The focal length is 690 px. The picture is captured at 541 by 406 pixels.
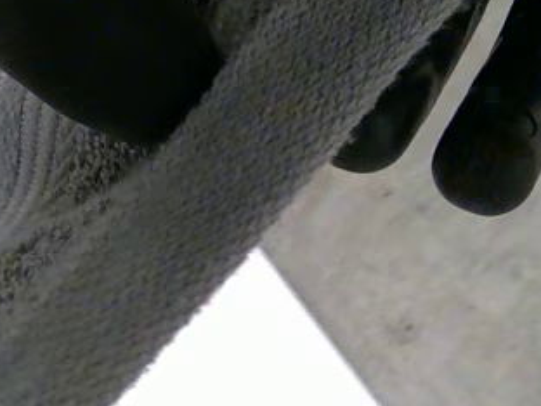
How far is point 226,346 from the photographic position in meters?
0.604

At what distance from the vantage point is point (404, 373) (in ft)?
2.238

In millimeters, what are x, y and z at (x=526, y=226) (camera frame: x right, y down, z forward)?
(232, 21, 617)

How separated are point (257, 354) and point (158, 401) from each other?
0.136 meters

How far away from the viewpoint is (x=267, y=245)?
772 millimetres

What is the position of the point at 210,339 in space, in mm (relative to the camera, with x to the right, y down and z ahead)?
(-53, 120, 600)

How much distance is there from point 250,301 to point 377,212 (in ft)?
0.515

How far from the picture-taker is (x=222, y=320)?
0.630m

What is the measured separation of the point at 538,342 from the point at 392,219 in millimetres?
180

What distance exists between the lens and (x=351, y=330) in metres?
0.715

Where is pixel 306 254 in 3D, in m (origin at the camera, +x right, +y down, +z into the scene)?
(0.039, 0.056, 0.745)

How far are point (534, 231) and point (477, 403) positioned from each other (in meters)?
0.171

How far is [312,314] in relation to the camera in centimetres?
73.8

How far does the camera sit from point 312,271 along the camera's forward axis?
29.15 inches

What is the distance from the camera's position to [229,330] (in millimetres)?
625

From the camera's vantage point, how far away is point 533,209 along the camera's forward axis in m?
0.615

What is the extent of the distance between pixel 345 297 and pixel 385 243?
7.4 centimetres
